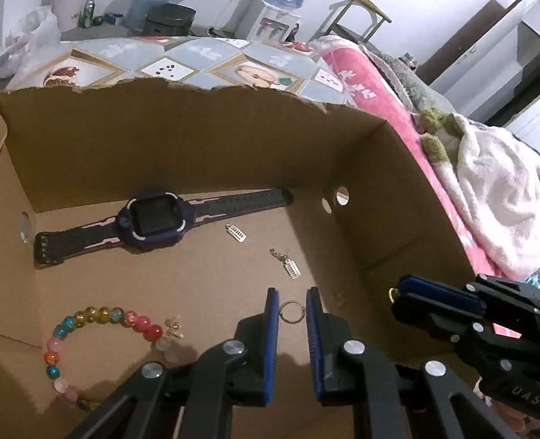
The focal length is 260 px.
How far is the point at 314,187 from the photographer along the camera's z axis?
0.280 meters

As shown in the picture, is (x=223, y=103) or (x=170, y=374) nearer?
(x=170, y=374)

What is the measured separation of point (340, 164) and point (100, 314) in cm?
24.1

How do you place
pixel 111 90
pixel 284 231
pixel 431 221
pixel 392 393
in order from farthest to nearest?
pixel 284 231 → pixel 431 221 → pixel 111 90 → pixel 392 393

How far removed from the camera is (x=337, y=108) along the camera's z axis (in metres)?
0.183

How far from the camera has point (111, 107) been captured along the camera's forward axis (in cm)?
11.5

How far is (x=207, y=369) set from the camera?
0.065 m

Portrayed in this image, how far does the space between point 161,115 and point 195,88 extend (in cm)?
2.5

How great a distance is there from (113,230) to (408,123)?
521mm

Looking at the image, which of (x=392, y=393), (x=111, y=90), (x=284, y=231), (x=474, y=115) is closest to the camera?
(x=392, y=393)

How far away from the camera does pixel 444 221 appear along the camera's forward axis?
6.79 inches

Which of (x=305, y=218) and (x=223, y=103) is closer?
(x=223, y=103)

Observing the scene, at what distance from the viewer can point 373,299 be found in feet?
0.774

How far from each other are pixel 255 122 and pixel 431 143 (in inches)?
15.91

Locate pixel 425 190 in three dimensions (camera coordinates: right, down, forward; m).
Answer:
(0.124, -0.025, 0.184)

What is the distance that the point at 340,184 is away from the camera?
264 millimetres

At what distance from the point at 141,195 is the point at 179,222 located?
0.037 m

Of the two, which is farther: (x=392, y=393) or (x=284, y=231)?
(x=284, y=231)

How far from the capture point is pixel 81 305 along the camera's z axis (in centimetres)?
13.6

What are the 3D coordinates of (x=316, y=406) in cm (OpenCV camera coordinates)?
(3.4, 14.7, 16.8)

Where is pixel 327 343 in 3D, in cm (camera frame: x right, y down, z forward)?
(1.9, 4.1, 8.0)

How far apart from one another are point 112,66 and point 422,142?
1.731 feet

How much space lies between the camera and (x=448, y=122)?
0.466 m
